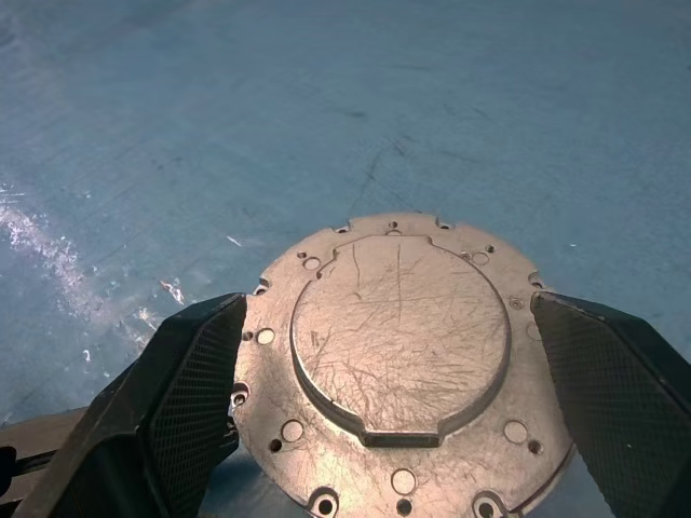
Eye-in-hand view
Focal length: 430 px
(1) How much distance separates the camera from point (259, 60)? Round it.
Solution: Around 0.32 metres
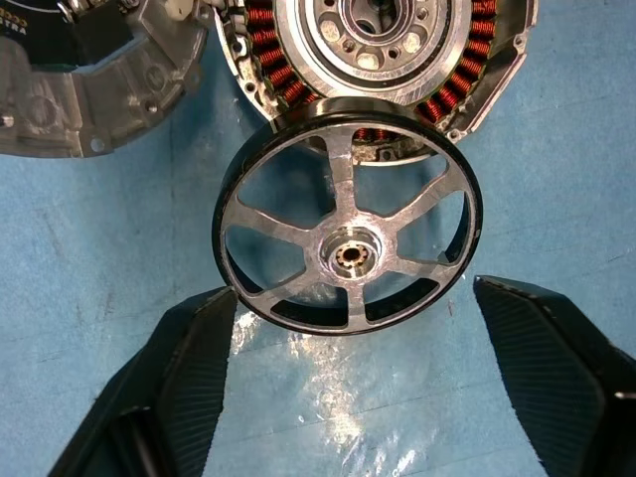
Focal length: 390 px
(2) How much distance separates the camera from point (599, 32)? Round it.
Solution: Around 0.14 metres
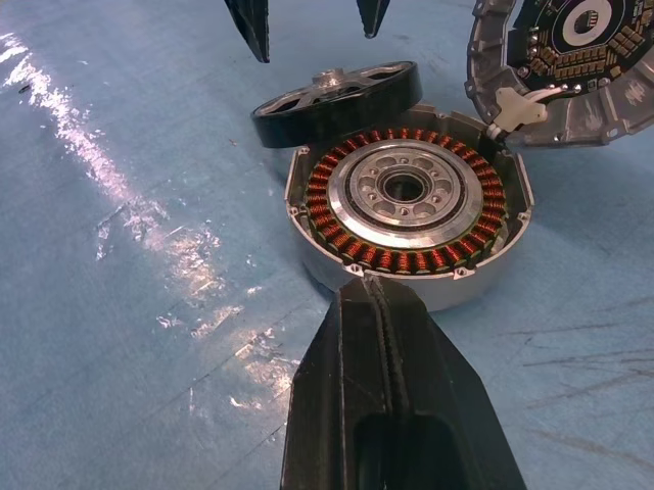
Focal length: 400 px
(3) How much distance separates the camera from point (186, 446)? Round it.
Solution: Around 0.14 metres
